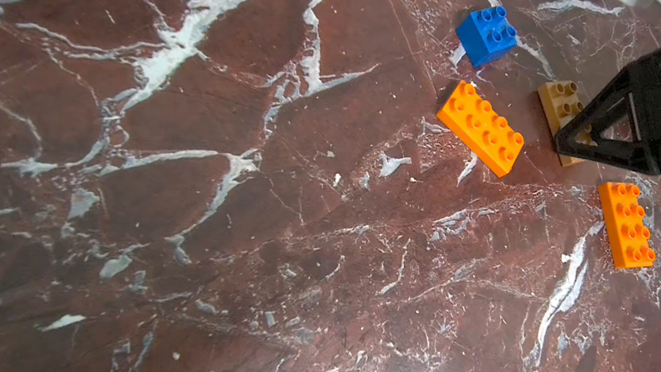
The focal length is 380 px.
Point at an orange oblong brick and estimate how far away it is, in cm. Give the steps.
Pixel: (483, 130)
Edges: (450, 96), (515, 161)
Size in the image = √((515 − 450)² + (161 − 96)²) = 92 px
Physical size ≈ 6.3 cm
Distance = focal length × physical size / size in the image = 380 × 6.3 / 92 = 26.0 cm
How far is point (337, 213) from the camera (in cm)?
22.4
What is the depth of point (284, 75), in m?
0.233
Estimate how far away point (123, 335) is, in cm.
17.2
